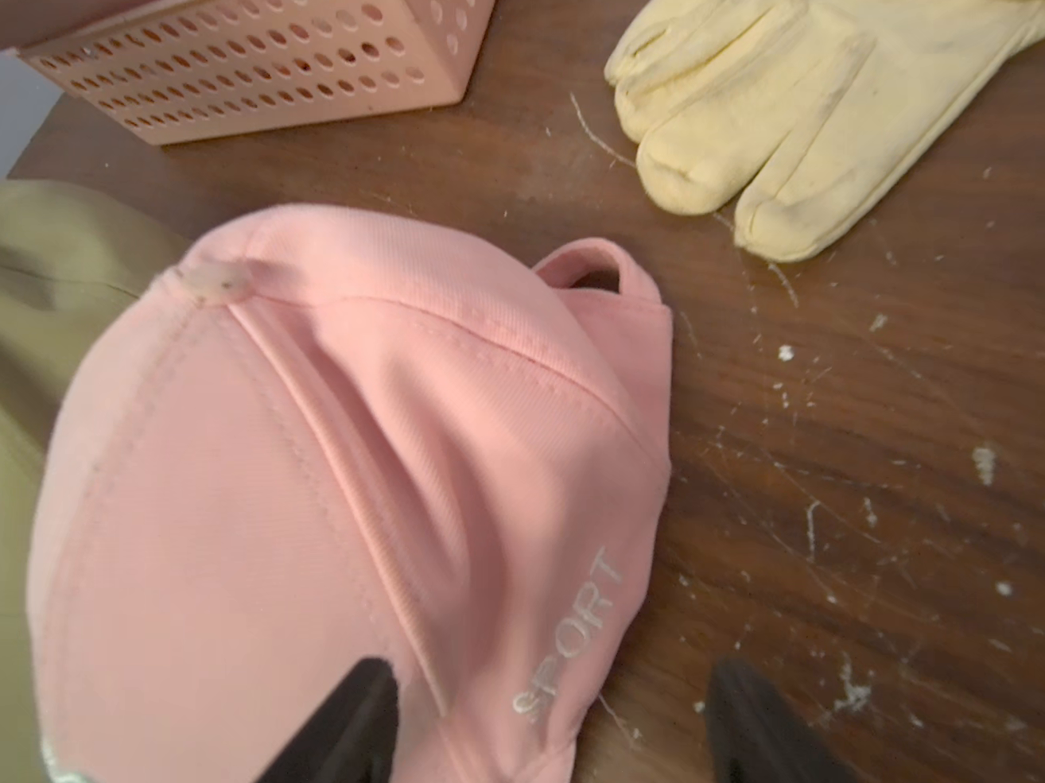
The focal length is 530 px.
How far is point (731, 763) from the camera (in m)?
0.07
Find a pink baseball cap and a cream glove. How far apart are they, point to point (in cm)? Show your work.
Pink baseball cap: pixel (360, 463), depth ≈ 10.9 cm
Cream glove: pixel (837, 22), depth ≈ 19.9 cm
Gap in the image plane ≈ 20.5 cm
Depth gap = 19.9 - 10.9 = 9.0 cm
Straight-line distance = √(gap in the image plane² + depth gap²) = √(20.5² + 9.0²) = 22.4 cm
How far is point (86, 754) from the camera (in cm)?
10.5
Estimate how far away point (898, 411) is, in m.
0.16
